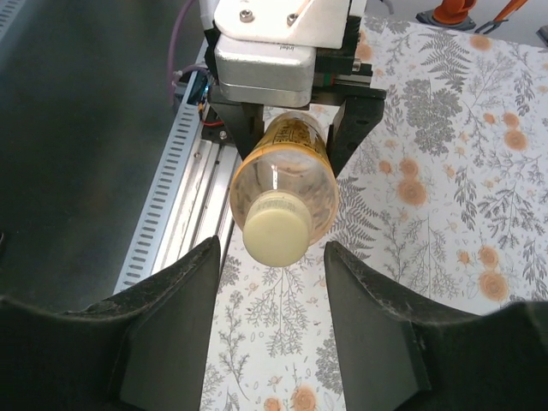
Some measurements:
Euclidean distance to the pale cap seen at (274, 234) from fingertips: 0.9 cm.
